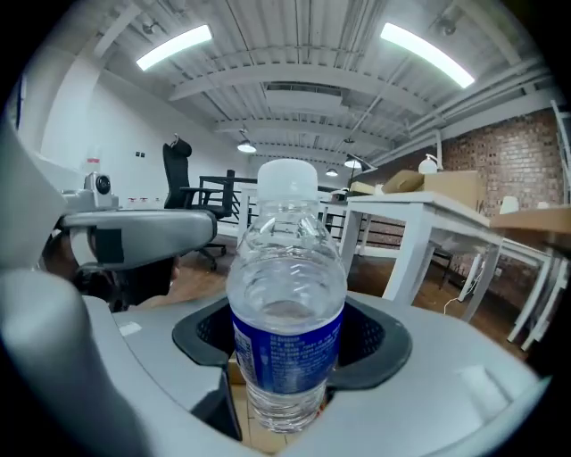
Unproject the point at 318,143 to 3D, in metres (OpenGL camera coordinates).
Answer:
(1.140, 3.069, -4.503)

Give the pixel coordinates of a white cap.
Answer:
[287,179]

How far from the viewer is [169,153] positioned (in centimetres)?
88.0

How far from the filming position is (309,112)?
7.719 ft

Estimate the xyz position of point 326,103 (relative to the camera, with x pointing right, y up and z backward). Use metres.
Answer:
(0.744, 2.290, -1.968)

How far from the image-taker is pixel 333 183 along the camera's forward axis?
17.832 ft

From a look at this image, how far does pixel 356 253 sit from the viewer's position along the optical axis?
2061mm

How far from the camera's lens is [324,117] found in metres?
2.88

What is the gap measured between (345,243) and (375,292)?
755 millimetres

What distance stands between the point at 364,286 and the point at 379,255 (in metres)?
1.25

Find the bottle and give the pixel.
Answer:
[287, 309]

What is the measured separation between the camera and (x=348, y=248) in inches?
30.17

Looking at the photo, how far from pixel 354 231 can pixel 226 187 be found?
3.06m

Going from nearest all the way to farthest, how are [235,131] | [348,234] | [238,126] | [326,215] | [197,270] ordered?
[348,234] → [197,270] → [326,215] → [238,126] → [235,131]

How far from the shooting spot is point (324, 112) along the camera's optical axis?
7.437 ft

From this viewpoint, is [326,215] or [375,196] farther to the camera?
[326,215]

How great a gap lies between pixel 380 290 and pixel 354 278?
289 millimetres

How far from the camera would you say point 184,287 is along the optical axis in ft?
2.68

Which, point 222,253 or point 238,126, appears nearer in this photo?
point 222,253
